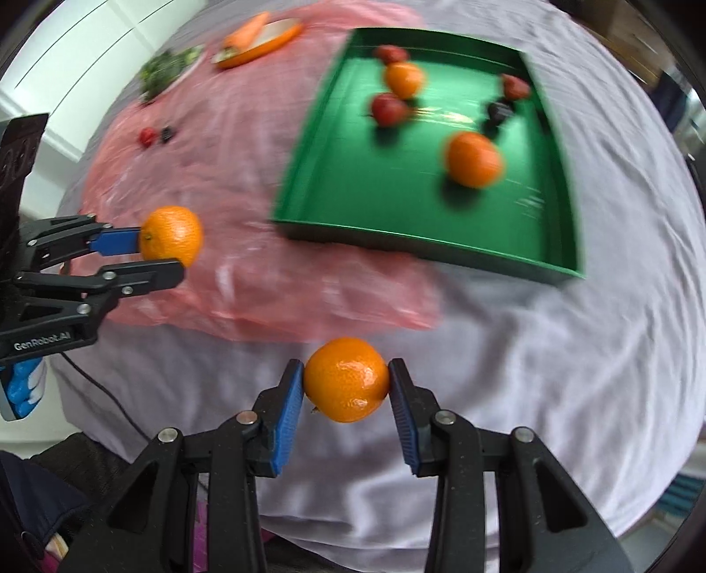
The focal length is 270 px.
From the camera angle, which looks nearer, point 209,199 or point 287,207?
point 287,207

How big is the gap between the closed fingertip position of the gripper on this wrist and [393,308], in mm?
41

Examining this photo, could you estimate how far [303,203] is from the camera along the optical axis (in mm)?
203

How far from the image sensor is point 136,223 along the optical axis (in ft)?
0.823

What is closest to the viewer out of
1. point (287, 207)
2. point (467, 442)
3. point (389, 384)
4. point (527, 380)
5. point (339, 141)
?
point (467, 442)

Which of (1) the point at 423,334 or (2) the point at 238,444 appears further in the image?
(1) the point at 423,334

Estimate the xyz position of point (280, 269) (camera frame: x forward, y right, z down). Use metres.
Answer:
(0.186, -0.045, -0.018)

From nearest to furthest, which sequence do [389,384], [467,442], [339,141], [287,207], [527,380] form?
[467,442], [389,384], [527,380], [287,207], [339,141]

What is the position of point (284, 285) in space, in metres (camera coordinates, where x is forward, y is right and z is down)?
(0.180, -0.041, -0.006)

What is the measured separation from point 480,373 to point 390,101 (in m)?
0.216

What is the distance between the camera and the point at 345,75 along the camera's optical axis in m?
0.229

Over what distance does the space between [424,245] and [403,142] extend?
0.108m

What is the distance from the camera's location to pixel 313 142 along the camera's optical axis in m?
0.207

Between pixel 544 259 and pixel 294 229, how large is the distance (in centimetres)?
18.5

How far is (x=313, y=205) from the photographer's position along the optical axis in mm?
201

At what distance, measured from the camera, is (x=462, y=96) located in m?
0.201

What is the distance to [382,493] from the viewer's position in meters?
0.138

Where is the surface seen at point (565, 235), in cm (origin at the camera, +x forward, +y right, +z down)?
(15.1, 16.5, -4.5)

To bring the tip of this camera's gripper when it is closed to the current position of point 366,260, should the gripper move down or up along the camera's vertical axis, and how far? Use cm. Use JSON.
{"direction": "up", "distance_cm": 5.8}

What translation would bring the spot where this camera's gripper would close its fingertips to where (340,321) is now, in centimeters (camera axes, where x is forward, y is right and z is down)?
(2.8, -0.4, -2.1)

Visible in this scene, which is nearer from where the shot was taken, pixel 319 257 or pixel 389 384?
pixel 389 384

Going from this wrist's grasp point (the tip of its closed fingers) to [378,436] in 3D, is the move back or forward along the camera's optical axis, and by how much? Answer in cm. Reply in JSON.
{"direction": "forward", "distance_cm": 2.3}

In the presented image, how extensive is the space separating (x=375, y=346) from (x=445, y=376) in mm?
48

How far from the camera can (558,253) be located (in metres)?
0.158

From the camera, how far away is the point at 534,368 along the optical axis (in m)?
0.139

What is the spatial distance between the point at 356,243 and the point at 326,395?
0.345ft

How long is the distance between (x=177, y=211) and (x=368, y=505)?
0.219 metres
